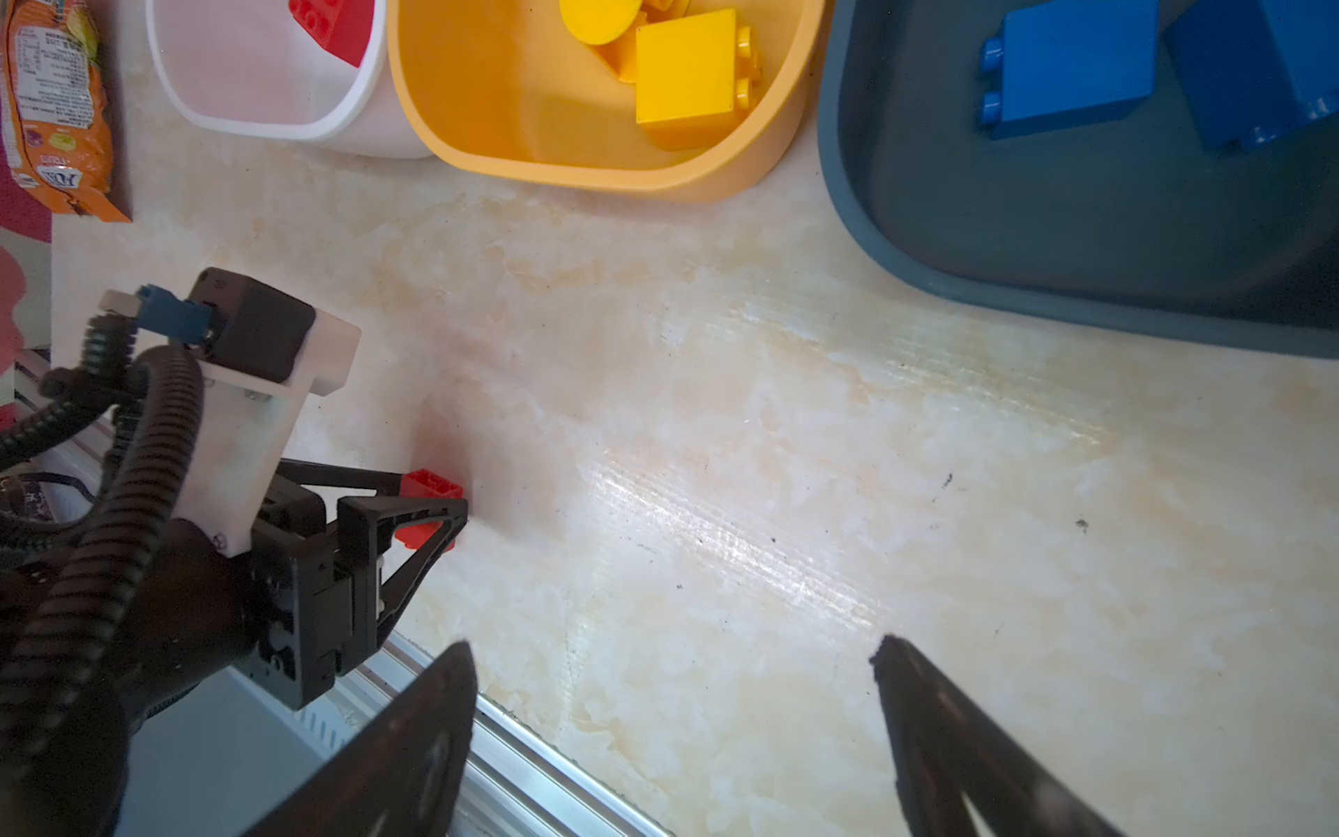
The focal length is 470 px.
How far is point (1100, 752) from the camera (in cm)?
17.8
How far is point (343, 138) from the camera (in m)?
0.213
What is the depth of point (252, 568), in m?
0.177
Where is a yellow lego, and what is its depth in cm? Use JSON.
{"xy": [699, 62], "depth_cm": 17.0}
